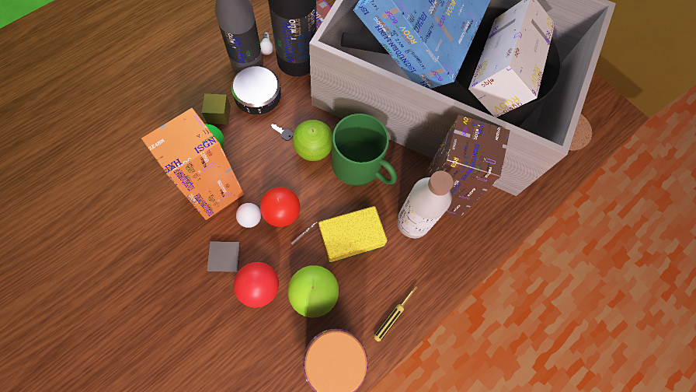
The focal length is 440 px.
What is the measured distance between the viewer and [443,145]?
2.149 ft

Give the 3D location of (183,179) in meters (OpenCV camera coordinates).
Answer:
(-0.214, -0.022, 0.572)

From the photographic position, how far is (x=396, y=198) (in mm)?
753

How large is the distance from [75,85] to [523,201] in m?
0.825

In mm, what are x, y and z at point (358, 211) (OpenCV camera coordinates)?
(17, 25, 701)

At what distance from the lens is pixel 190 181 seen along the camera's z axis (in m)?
0.589

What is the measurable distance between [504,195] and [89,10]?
856mm

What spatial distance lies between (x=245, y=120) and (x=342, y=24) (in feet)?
0.781

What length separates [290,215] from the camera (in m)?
0.684

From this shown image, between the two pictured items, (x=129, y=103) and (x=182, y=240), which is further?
(x=129, y=103)

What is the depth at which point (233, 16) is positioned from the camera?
679mm

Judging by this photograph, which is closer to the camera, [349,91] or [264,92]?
[349,91]

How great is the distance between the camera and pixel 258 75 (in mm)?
779

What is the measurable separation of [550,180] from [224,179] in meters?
0.559

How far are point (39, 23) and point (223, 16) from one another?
42.2cm

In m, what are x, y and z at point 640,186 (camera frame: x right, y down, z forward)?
(1.142, -0.038, 1.713)

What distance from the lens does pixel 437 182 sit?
567 millimetres

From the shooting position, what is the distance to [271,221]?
0.684 m

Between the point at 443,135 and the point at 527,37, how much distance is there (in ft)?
0.610

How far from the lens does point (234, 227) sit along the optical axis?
719 millimetres
